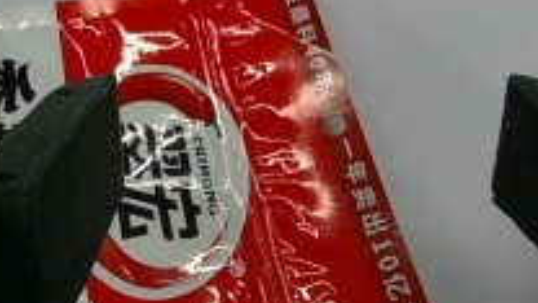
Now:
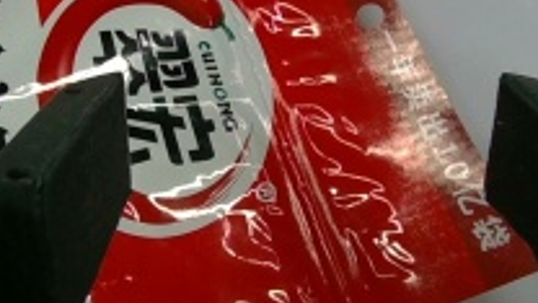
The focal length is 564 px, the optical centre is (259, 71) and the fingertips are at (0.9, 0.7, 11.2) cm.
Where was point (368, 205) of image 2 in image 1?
[315, 286]
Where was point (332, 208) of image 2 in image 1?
[288, 285]
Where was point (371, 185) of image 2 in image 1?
[319, 269]
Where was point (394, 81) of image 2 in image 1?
[347, 183]
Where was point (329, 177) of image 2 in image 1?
[288, 259]
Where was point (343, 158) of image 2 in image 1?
[300, 244]
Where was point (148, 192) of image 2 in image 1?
[143, 261]
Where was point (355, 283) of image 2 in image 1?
out of view
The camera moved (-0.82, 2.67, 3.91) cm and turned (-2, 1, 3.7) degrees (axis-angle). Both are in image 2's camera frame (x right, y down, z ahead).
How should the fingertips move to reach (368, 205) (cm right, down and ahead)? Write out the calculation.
In image 1: (315, 286)
Lens distortion: small
With the camera's turn undone = (315, 286) rotated by (2, -1, -3.7) degrees = (317, 260)
Parallax in y = 260 - 205 = 55 px
Pixels from centre = 260 - 71 = 189 px
Depth = (focal length * move down - pixels from centre * move ahead) / parallax = (564 * 2.67 - 189 * 3.91) / 55 = (1505.88 - 738.99) / 55 = 766.89 / 55 = 13.9 cm
Right of the camera = (x - centre x) * depth / focal length = (368 - 259) * 13.9 / 564 = 2.7 cm
Down from the camera = (y - centre y) * depth / focal length = (205 - 71) * 13.9 / 564 = 3.3 cm
Offset = (right, down, depth) - fingertips = (2.7, 3.3, 13.9) - (0.9, 0.7, 11.2) = (1.8, 2.6, 2.7) cm
If I closed now, would that point be between the fingertips? no
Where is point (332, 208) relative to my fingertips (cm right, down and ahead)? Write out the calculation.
In image 1: (288, 285)
Lens distortion: small
With the camera's turn undone = (288, 285) rotated by (2, -1, -3.7) degrees = (291, 261)
Parallax in y = 261 - 208 = 53 px
Pixels from centre = 261 - 71 = 190 px
Depth = (focal length * move down - pixels from centre * move ahead) / parallax = (564 * 2.67 - 190 * 3.91) / 53 = (1505.88 - 742.9) / 53 = 762.98 / 53 = 14.4 cm
Right of the camera = (x - centre x) * depth / focal length = (332 - 259) * 14.4 / 564 = 1.9 cm
Down from the camera = (y - centre y) * depth / focal length = (208 - 71) * 14.4 / 564 = 3.5 cm
Offset = (right, down, depth) - fingertips = (1.9, 3.5, 14.4) - (0.9, 0.7, 11.2) = (1.0, 2.8, 3.2) cm
If I closed now, would that point be between the fingertips? no
